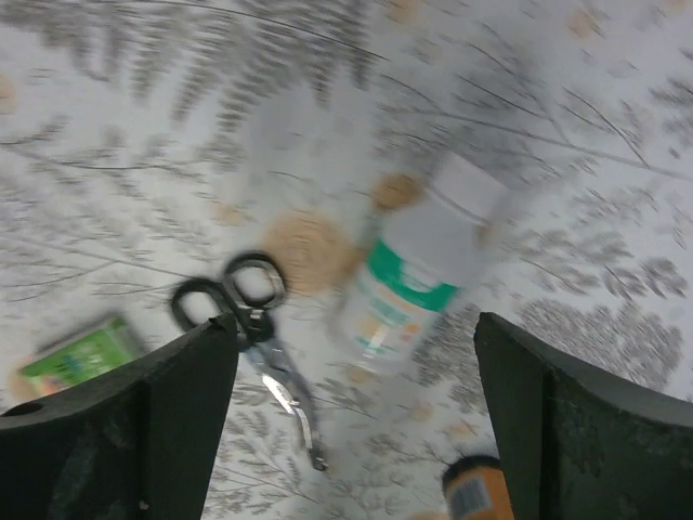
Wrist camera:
Query: Judging by depth only, is point (645, 113) nearer to the viewer than point (364, 483)?
Result: yes
Query: dist point (24, 130) to point (364, 483)? Measure in inches. Round it.
Result: 11
Query: How much distance separates the camera from point (313, 197)? Measure in inches. Round it.
Result: 9
Query: From where the camera is, is point (628, 187) the more distant one compared to point (119, 385)?
Result: yes
Query: Quick check: how far is point (119, 385) from point (235, 87)? Measure in inches. Round it.
Result: 6
